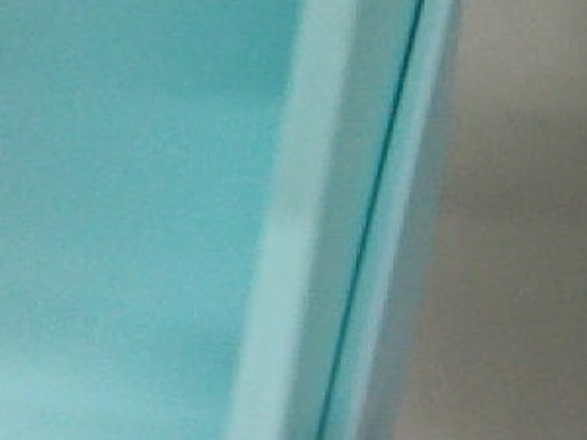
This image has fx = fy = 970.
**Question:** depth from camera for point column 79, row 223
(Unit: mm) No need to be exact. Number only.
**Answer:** 227

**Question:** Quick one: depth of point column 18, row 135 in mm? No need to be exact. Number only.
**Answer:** 230

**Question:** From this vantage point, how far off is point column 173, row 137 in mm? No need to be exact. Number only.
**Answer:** 234

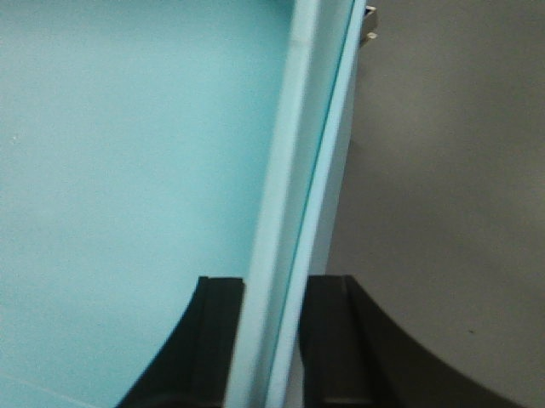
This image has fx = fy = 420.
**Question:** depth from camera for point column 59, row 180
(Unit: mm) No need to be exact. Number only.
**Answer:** 219

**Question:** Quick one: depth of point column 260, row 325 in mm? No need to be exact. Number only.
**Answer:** 105

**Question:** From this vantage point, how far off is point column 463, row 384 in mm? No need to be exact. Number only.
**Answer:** 68

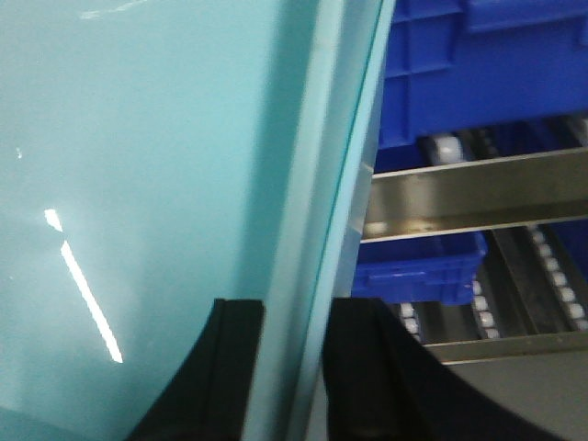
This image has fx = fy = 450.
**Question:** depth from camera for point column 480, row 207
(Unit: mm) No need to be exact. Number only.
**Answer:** 438

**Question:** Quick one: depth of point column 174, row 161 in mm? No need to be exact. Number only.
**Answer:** 192

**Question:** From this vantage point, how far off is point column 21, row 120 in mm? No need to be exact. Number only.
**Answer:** 199

